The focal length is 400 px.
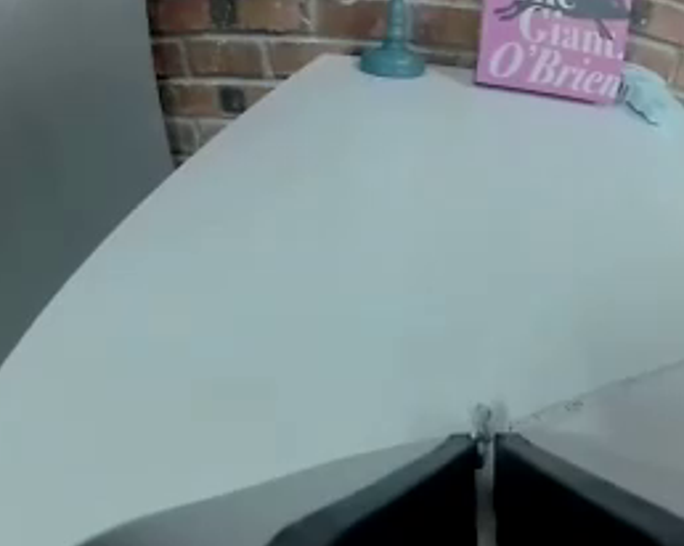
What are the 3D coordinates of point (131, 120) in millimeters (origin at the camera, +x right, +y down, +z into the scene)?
(-249, -166, 450)

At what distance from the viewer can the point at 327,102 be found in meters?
0.335

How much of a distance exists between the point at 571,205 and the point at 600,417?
13.6 cm

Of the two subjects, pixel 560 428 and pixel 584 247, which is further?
pixel 584 247

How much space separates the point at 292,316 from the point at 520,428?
0.092m

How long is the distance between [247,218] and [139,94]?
358mm

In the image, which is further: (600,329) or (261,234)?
(261,234)

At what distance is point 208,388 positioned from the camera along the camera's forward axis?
13.6cm

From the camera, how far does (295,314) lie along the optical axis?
158 mm

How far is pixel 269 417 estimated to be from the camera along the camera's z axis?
0.127 meters

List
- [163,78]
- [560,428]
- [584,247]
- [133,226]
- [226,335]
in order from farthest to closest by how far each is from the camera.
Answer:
[163,78]
[133,226]
[584,247]
[226,335]
[560,428]

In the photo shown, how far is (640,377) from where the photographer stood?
117mm

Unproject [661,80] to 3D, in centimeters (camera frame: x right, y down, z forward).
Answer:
(37.2, -24.0, 34.7)

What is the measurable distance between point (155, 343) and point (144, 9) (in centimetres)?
44.3

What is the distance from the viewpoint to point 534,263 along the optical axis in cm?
17.0

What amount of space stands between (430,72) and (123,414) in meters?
0.423

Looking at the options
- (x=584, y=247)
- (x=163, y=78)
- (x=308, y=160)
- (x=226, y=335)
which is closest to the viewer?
(x=226, y=335)

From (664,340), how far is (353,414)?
0.416ft

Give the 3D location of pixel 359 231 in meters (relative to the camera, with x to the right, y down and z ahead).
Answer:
(0.008, -0.020, 0.195)

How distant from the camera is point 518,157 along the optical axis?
253mm

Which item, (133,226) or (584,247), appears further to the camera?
(133,226)

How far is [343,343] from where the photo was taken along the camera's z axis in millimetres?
146

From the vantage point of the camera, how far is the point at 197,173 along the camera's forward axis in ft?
0.800
